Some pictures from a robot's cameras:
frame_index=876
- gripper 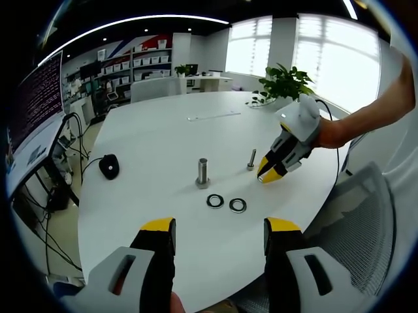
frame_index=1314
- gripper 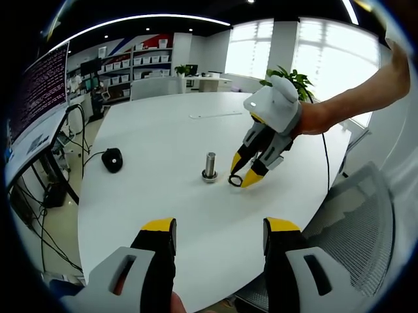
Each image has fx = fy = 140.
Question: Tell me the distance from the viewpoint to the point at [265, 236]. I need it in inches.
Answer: 3.5 in

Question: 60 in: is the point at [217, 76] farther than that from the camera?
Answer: Yep

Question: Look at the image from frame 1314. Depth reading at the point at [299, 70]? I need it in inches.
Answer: 79.3 in

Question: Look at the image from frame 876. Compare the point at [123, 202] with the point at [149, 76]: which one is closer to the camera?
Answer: The point at [123, 202]

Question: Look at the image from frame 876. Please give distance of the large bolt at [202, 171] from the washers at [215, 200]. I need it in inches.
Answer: 2.6 in

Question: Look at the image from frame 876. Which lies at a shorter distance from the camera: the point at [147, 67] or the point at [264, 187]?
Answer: The point at [264, 187]

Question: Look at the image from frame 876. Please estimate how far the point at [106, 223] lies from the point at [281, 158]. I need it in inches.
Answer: 16.3 in

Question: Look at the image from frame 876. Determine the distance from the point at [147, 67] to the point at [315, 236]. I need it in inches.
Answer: 195.8 in

